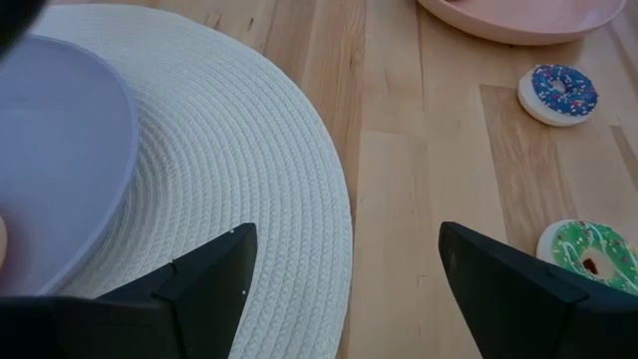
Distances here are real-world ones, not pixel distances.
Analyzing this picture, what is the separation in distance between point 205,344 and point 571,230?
0.182 m

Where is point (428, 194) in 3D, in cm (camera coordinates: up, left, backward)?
(-0.7, -6.3, -18.9)

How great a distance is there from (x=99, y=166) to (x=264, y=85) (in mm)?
111

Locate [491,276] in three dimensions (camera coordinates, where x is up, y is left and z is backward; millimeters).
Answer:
(-23, -41, -78)

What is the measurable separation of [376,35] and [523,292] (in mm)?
238

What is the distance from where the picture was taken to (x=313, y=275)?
0.523 feet

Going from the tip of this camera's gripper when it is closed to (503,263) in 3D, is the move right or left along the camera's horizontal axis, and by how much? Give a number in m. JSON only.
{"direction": "right", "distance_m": 0.032}

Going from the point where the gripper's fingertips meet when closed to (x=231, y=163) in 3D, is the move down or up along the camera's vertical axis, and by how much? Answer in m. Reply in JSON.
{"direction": "up", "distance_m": 0.031}

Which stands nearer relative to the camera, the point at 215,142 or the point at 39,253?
the point at 39,253

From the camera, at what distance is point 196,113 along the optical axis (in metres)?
0.206

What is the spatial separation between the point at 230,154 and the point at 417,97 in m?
0.134

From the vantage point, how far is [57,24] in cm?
24.0

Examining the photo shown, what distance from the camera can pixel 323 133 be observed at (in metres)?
0.204

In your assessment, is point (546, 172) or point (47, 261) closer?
point (47, 261)

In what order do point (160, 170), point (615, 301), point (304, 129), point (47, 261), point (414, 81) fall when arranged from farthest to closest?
point (414, 81), point (304, 129), point (160, 170), point (47, 261), point (615, 301)

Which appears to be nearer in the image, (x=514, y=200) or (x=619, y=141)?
(x=514, y=200)

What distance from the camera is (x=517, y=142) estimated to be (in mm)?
213

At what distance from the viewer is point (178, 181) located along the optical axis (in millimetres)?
181

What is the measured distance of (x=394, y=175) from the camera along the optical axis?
19.5 cm

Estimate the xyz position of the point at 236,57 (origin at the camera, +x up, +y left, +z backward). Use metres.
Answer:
(0.091, 0.061, -0.233)

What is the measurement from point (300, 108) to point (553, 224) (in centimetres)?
16.2

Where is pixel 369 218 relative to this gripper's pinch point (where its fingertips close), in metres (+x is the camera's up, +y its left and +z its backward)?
(-0.001, -0.016, -0.070)

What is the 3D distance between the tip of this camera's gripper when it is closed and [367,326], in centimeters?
6.6

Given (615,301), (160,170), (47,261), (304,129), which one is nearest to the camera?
(615,301)

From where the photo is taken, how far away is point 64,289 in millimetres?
149

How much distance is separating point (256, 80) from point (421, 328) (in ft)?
0.597

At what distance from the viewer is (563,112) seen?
210mm
